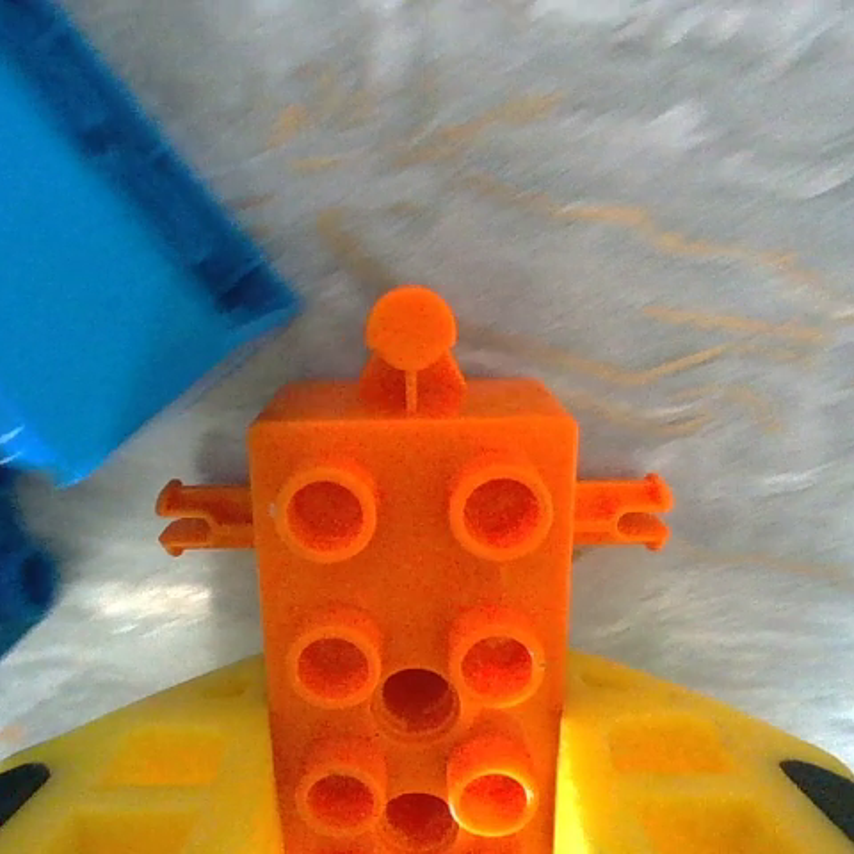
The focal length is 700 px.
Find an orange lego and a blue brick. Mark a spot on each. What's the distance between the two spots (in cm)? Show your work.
Orange lego: at (415, 511), depth ≈ 6.6 cm
Blue brick: at (64, 265), depth ≈ 5.2 cm
Offset in the image plane ≈ 3.4 cm
Depth offset = 6.6 − 5.2 = 1.4 cm
Straight-line distance = √(offset in the image plane² + depth offset²) = √(3.4² + 1.4²) = 3.7 cm
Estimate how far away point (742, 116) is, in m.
0.077
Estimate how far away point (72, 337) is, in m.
0.053
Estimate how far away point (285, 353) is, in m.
0.085
